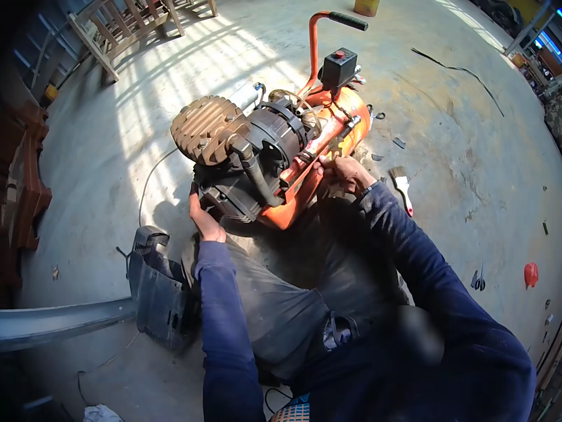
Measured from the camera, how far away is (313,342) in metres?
0.372

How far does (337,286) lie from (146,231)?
597 mm

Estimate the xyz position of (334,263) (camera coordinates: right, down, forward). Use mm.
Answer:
(119, 117, 463)

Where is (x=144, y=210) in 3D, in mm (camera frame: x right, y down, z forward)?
(-603, -9, 819)

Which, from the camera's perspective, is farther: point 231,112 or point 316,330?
point 316,330

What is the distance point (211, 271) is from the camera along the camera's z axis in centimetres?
36.3

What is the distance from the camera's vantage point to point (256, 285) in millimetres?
423

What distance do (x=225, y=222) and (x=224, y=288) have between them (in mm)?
440

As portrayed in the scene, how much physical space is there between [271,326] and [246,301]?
71mm

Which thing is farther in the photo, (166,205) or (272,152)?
(166,205)

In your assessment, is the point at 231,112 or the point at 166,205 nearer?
the point at 231,112

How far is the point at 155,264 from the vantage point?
2.326 feet

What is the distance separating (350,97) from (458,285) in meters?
0.549

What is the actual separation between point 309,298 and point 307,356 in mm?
126

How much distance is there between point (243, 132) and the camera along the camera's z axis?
0.863ft

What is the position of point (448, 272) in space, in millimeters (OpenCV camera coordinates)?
(285, 104, 277)

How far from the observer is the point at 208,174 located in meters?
0.352

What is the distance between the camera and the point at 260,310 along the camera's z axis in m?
0.400

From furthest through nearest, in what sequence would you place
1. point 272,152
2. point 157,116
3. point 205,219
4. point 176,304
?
point 157,116, point 176,304, point 205,219, point 272,152

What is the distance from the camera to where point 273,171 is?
394 mm

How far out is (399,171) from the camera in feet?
2.496

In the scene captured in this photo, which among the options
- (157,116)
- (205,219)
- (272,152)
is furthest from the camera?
(157,116)

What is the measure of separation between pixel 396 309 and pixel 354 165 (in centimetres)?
31.3
